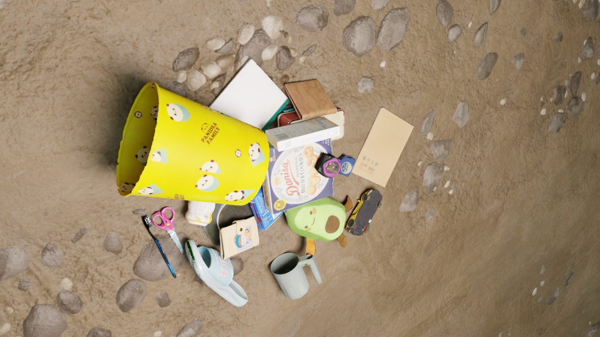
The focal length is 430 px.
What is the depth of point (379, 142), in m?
1.28
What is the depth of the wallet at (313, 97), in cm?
107.0
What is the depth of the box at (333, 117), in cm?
110.0
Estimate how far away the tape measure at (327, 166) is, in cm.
104.8
